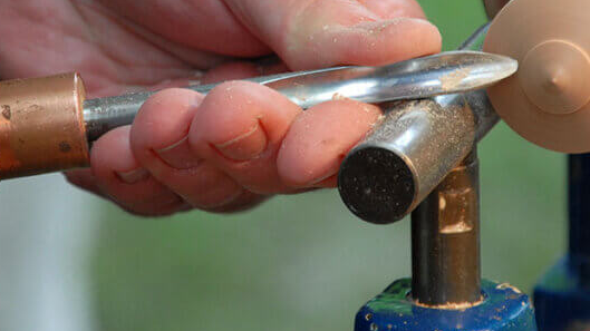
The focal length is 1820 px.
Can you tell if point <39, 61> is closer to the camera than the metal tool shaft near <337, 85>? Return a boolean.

false

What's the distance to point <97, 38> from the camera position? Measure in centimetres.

71 cm

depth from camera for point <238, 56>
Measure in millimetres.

664 mm

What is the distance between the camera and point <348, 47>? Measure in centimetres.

53 cm

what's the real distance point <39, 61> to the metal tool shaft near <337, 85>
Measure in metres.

0.23 m

